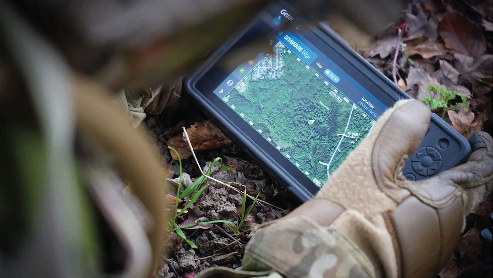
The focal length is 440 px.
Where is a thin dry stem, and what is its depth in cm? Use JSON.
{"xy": [217, 180], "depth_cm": 32.2}
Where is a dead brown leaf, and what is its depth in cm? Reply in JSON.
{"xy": [198, 139], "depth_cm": 33.5}
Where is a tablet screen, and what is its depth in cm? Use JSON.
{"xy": [301, 102], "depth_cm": 33.5}
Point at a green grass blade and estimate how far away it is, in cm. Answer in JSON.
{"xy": [179, 182], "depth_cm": 31.0}
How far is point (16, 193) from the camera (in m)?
0.126
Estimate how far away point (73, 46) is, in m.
0.122
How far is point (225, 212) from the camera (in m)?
0.314
